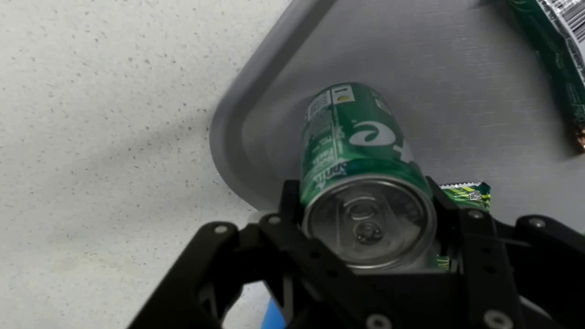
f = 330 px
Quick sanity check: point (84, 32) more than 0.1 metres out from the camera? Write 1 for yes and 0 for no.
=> 1
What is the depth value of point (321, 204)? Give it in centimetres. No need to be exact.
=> approximately 14 centimetres
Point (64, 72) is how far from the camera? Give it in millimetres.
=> approximately 247 millimetres
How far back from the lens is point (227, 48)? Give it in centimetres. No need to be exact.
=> approximately 23 centimetres
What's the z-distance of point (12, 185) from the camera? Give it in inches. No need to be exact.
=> approximately 12 inches
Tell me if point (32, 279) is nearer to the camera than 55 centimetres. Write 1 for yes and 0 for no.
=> 1
